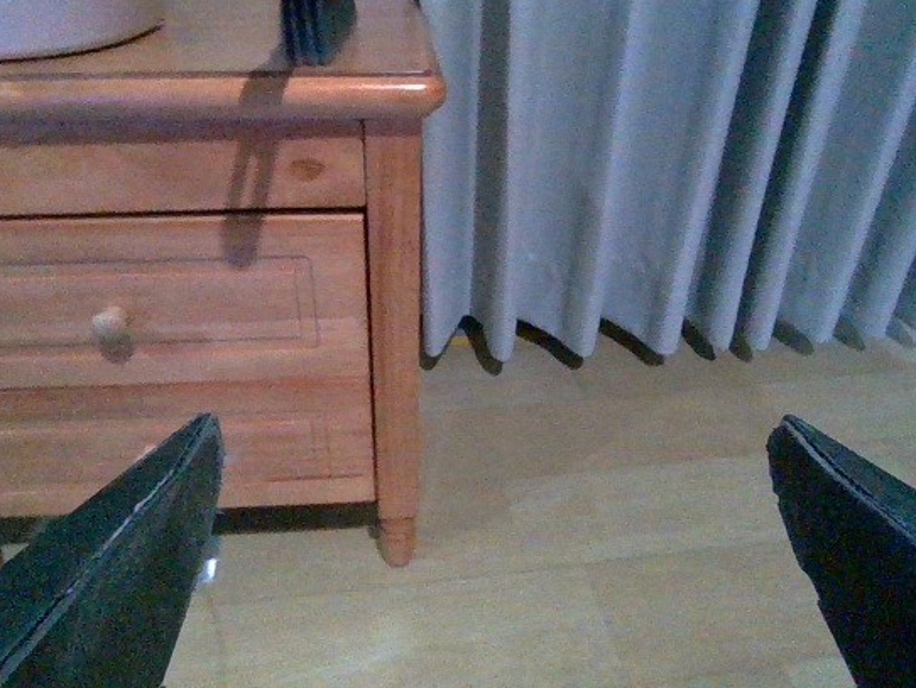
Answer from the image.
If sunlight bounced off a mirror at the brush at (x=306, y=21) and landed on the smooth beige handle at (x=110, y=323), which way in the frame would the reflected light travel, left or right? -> left
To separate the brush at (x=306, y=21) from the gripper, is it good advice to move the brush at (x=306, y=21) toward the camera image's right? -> no
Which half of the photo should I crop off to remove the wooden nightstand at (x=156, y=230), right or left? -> left
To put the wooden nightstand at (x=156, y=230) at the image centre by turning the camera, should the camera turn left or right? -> left
